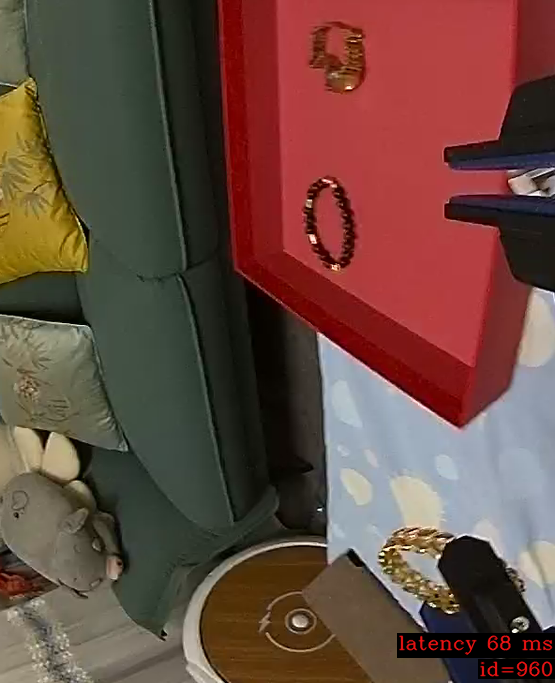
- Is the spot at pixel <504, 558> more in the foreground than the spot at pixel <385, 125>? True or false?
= false
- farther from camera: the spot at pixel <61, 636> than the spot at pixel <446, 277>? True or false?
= true
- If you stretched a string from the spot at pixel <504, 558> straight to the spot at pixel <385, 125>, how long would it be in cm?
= 34.1
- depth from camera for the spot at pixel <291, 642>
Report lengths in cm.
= 117.9
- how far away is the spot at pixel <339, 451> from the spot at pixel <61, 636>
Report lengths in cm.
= 146.4
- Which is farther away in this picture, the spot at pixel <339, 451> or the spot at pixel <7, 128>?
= spot at pixel <7, 128>
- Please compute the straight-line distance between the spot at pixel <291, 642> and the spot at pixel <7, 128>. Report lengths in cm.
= 125.8
